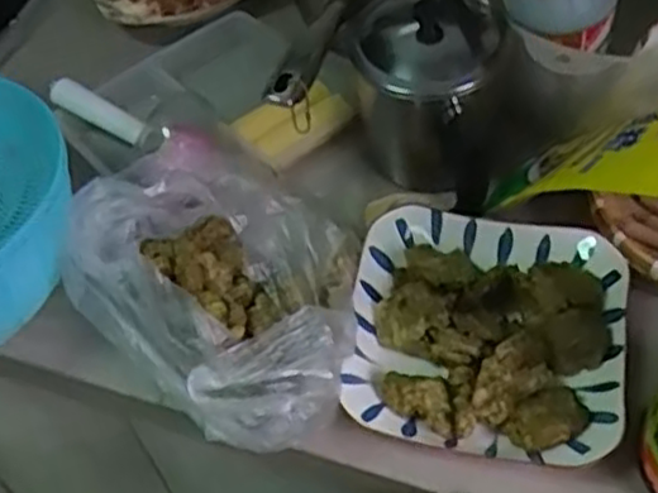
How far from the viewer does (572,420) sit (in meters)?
0.526

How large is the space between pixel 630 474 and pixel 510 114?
282 mm

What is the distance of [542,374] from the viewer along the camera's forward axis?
0.551m

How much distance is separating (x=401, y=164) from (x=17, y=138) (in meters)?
0.309

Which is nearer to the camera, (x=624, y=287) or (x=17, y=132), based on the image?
(x=624, y=287)

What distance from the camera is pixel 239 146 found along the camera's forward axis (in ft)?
2.277

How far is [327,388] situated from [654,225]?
0.306 metres

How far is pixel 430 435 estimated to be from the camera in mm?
537

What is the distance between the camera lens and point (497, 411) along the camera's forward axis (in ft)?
1.739

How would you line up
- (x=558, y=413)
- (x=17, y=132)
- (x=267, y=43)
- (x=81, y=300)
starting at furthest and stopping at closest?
(x=267, y=43) → (x=17, y=132) → (x=81, y=300) → (x=558, y=413)

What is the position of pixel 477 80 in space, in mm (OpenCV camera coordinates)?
(107, -119, 606)

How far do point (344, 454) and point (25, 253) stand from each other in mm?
237

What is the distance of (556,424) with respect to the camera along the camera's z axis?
0.523 m

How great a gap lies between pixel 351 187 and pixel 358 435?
0.844ft

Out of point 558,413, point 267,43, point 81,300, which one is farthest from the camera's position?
point 267,43

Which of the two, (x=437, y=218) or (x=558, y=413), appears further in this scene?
(x=437, y=218)

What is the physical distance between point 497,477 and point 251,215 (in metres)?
0.235

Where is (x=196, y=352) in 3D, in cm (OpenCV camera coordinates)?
(-8.3, 6.6, 53.0)

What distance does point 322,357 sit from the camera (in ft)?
1.677

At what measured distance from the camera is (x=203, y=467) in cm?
82.8

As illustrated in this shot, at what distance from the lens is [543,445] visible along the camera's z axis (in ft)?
1.703

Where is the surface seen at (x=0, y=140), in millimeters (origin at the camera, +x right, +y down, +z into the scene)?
(-262, -84, 674)

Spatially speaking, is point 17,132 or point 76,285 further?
point 17,132
